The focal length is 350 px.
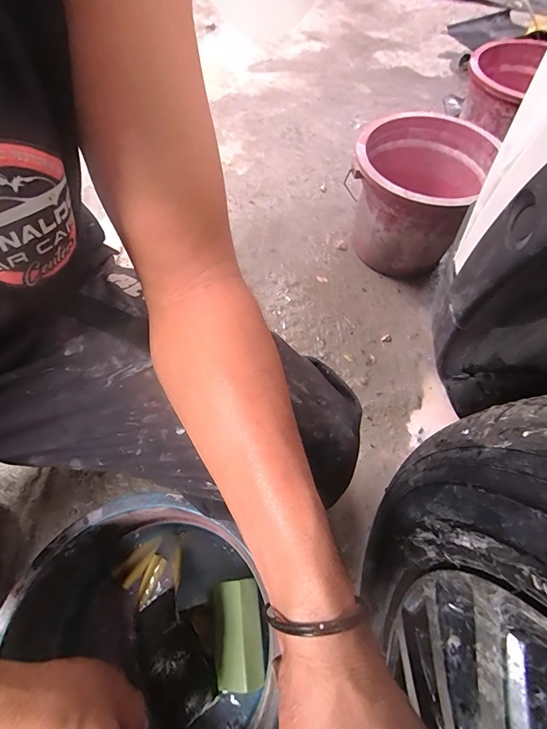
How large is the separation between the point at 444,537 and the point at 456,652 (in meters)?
0.082

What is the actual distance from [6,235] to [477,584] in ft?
1.086

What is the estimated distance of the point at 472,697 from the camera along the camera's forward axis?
0.748ft

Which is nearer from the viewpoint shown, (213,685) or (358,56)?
(213,685)

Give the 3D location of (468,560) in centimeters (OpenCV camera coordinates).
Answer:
(12.3, 12.4, 22.1)

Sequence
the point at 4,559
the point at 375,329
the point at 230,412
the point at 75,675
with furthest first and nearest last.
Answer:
the point at 375,329, the point at 4,559, the point at 75,675, the point at 230,412

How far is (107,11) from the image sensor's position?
14.8cm

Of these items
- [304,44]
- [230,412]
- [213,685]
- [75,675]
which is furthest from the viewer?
[304,44]

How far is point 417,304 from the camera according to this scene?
28.82 inches

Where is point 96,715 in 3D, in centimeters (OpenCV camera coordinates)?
(-12.8, 25.3, 25.3)

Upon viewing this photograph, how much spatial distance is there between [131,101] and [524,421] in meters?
0.252

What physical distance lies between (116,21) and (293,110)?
1.079 meters

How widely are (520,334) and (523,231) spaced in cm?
17.7

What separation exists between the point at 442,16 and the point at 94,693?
2.037 m

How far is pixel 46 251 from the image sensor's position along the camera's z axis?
0.652ft

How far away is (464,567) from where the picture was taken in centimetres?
23.1

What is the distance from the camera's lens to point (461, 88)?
3.291 feet

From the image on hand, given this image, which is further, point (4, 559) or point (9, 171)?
point (4, 559)

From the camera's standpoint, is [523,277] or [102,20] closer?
[102,20]

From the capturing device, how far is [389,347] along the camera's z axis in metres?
0.702

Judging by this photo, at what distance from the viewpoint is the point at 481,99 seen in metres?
0.770

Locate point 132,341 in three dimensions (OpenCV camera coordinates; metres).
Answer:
(-0.123, -0.020, 0.306)

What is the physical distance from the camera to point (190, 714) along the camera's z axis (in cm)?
36.0
